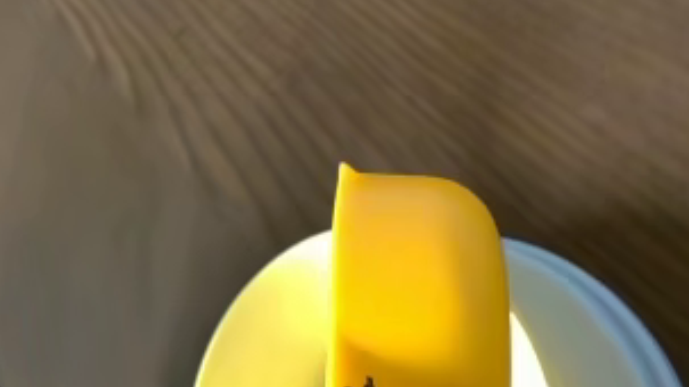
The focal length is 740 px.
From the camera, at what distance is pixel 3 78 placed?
533 mm

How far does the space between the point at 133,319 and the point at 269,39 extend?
16.3 cm

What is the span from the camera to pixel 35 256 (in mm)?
449

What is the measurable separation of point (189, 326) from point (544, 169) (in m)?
0.185

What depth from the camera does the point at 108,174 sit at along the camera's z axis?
42.9 centimetres

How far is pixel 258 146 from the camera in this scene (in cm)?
36.5

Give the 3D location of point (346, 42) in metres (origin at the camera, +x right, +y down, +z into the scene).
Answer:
(0.001, -0.071, 0.352)

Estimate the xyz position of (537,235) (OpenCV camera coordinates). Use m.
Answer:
(0.070, 0.015, 0.273)

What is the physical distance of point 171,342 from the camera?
36.2cm

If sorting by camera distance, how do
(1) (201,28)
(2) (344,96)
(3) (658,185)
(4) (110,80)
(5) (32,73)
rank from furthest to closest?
(5) (32,73) > (4) (110,80) > (1) (201,28) > (2) (344,96) > (3) (658,185)

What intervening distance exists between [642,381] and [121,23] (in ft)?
1.236

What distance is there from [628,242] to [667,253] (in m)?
0.013

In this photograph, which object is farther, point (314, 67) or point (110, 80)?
point (110, 80)

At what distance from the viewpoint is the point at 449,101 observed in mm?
311

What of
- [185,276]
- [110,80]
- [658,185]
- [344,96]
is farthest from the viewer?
[110,80]

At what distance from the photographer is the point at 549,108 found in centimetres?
28.5

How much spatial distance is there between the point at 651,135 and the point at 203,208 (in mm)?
214

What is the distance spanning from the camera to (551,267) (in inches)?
9.30

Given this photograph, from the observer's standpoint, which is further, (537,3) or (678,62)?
(537,3)

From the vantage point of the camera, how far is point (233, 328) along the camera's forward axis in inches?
9.26

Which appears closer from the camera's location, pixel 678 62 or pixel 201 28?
pixel 678 62

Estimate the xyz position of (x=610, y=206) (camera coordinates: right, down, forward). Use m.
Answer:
(0.092, 0.004, 0.261)

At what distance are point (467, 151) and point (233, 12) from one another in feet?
0.572
